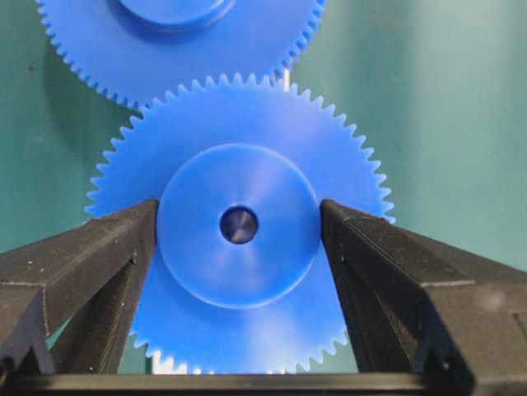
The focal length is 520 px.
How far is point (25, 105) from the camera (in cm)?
23.9
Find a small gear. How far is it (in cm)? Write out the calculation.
Location: (239, 156)
Endpoints: (194, 81), (298, 363)
Size in pixels = sqrt((298 - 194)**2 + (363 - 81)**2) = 301 px
Actual size ~ 9.5 cm
Distance from the camera = focal length * actual size / size in pixels = 520 * 9.5 / 301 = 16.4 cm
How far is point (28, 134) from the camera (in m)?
0.241
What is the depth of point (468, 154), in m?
0.230
